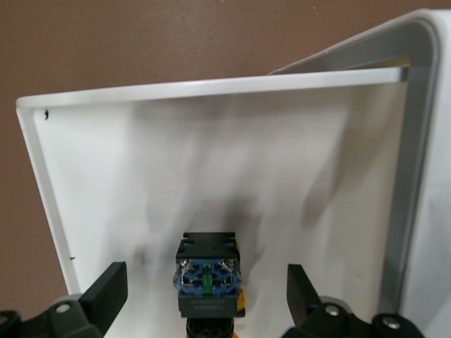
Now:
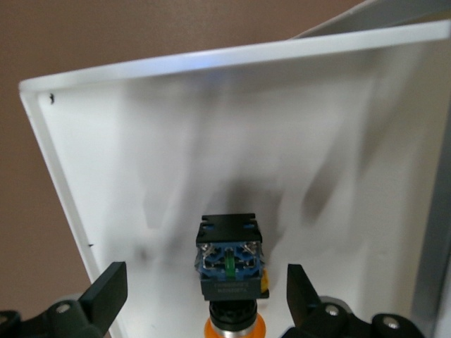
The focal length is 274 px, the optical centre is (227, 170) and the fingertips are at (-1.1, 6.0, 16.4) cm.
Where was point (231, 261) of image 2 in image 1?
[209, 278]
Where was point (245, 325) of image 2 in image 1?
out of view
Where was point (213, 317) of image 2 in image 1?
[189, 335]
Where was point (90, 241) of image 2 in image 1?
[72, 254]
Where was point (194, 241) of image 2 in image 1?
[175, 256]
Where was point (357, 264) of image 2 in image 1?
[334, 285]
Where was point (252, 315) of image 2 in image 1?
[228, 333]
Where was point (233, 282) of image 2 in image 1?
[210, 299]
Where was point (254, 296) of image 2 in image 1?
[230, 315]
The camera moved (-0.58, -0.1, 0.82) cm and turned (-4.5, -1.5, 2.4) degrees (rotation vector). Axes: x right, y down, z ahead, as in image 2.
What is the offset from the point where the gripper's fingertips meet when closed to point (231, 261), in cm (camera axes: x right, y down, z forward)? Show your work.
In image 1: (209, 278)
Lens distortion: small, but the point shifts too little to triangulate reliably
Depth ≈ 14.1 cm
Right of the camera = (x - centre x) × depth / focal length = (231 - 227) × 14.1 / 274 = 0.2 cm
Down from the camera = (y - centre y) × depth / focal length = (261 - 170) × 14.1 / 274 = 4.7 cm
Offset = (right, down, depth) - fingertips = (0.2, 4.7, 14.1) - (-1.1, 6.0, 16.4) = (1.3, -1.3, -2.3) cm
Between the fingers? maybe
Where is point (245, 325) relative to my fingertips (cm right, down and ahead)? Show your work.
In image 1: out of view, so can't triangulate
Depth ≈ 15.6 cm
Right of the camera ≈ 1.1 cm
Down from the camera ≈ 9.0 cm
Offset = (right, down, depth) - fingertips = (1.1, 9.0, 15.6) - (-1.1, 6.0, 16.4) = (2.2, 3.0, -0.8) cm
Between the fingers? no
